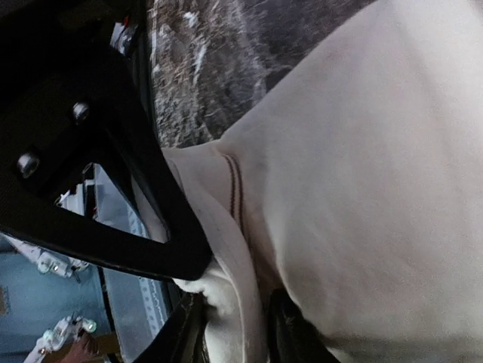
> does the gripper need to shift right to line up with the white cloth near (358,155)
yes
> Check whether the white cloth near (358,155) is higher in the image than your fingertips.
yes
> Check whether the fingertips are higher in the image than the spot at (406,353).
yes
